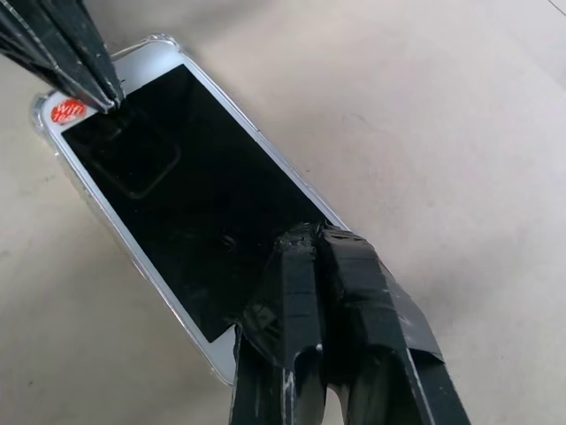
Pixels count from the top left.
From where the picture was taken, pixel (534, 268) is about 13.1 centimeters away.
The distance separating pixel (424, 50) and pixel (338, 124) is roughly 6.6 centimeters.
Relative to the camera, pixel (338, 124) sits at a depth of 14.4 centimeters.
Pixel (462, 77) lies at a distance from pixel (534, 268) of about 9.2 centimeters.
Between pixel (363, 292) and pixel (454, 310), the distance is 7.9 centimeters.
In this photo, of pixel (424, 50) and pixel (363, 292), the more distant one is pixel (424, 50).
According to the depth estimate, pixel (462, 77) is 16.4 centimeters from the camera.
